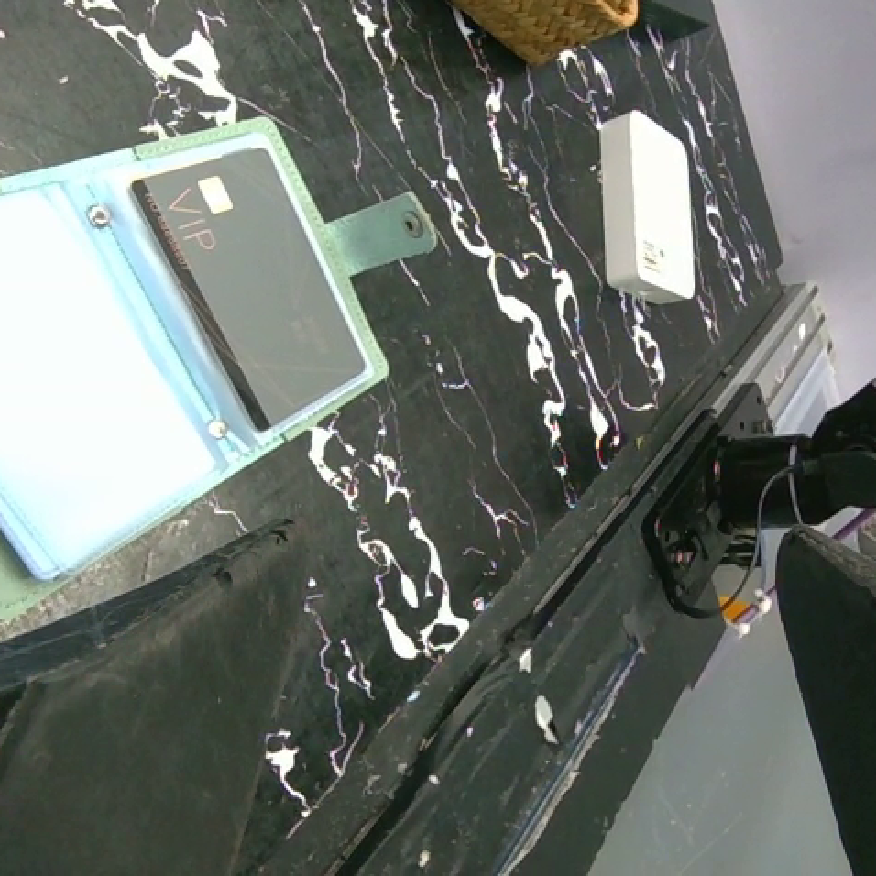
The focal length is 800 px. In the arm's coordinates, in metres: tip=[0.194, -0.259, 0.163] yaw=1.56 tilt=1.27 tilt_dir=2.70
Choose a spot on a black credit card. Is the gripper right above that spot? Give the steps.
Black credit card: at (219, 208)
Going straight down, the gripper lands at: (141, 552)
Gap right in the picture ≈ 0.009 m
Gap up in the picture ≈ 0.111 m
Picture right, in the arm's axes = (cos(yaw), sin(yaw)) = (cos(1.56), sin(1.56)) = (0.011, 1.000)
Picture up, in the arm's axes = (-sin(yaw), cos(yaw)) = (-1.000, 0.011)
Move = gap right × picture right + gap up × picture up = 0.009 × (0.011, 1.000) + 0.111 × (-1.000, 0.011) = (-0.111, 0.010) m
New position = tip + move = (0.194, -0.259) + (-0.111, 0.010) = (0.083, -0.249) m
Length of the move = √((-0.111)² + 0.010²) = 0.111 m
Lined up (within 0.02 m)? 0.111 ≥ 0.02, so no
